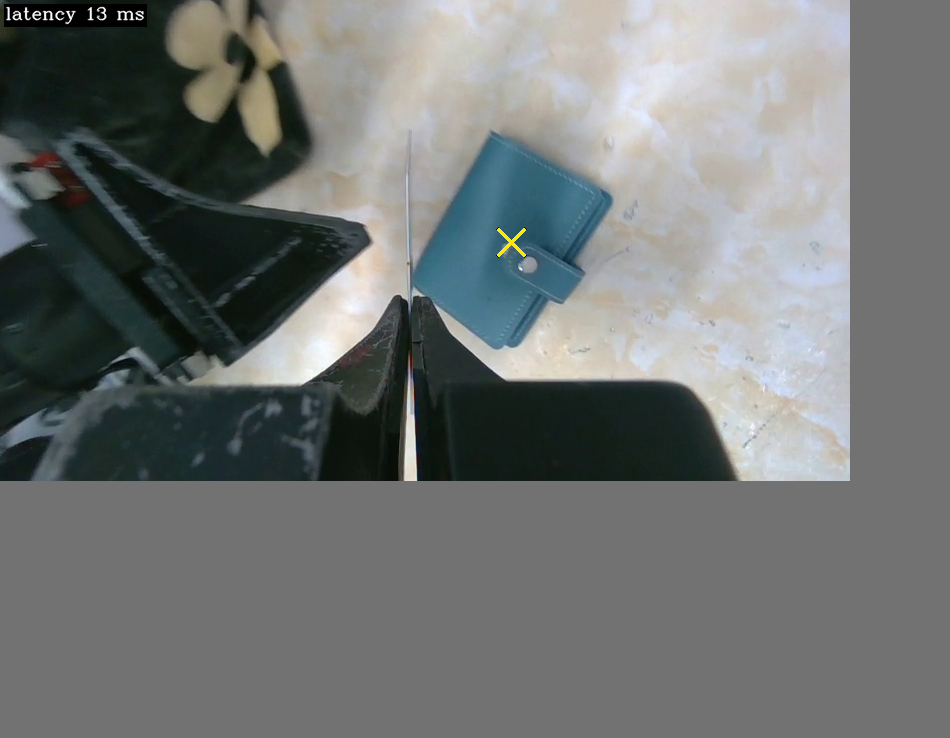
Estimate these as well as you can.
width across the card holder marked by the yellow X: 0.09 m
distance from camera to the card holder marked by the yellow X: 0.24 m
